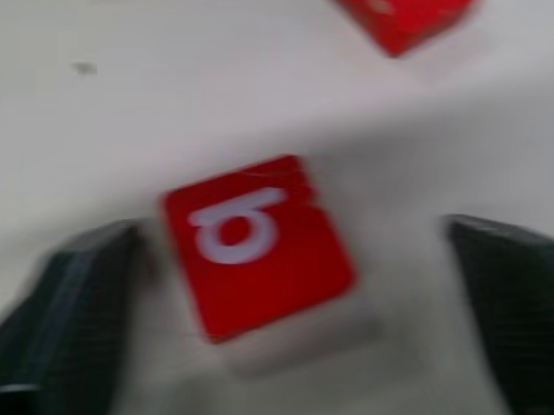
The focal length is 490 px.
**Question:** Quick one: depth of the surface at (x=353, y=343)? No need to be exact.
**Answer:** The estimated depth of the surface at (x=353, y=343) from the camera is 10 cm.

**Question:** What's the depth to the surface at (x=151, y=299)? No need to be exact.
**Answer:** The distance from the camera to the surface at (x=151, y=299) is 10 cm.

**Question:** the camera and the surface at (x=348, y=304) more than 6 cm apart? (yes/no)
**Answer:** yes

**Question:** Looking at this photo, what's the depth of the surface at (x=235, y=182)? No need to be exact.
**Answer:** The distance between the lens and the surface at (x=235, y=182) is 10 cm.

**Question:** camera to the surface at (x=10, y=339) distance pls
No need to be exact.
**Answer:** The distance from the camera to the surface at (x=10, y=339) is 6 cm.

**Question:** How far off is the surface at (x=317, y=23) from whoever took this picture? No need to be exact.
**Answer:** Relative to the camera, the surface at (x=317, y=23) sits at a depth of 14 cm.

